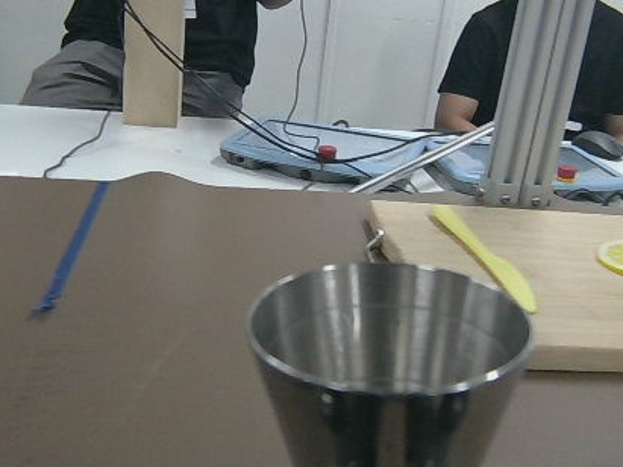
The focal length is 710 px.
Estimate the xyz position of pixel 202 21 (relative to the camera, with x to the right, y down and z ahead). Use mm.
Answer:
(-240, -465, 1529)

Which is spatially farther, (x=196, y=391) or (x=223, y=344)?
(x=223, y=344)

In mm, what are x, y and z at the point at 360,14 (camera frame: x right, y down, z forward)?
(174, -787, 2483)

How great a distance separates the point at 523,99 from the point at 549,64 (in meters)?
0.04

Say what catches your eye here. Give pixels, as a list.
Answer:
- jigger [385, 387]

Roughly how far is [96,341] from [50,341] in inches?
0.98

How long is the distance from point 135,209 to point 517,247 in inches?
12.49

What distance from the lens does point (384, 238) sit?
0.56 meters

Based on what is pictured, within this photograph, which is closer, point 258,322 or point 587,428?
point 258,322

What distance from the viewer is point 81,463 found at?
323 millimetres

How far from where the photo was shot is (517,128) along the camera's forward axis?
25.85 inches

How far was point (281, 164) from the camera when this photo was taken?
3.407 feet

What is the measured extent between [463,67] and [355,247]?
1.27 meters

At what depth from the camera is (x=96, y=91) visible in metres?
1.41

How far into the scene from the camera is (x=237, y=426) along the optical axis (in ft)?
1.17

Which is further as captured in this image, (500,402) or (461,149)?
(461,149)

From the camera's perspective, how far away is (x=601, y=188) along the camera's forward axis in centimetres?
106.1

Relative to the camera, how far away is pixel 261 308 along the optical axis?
127mm
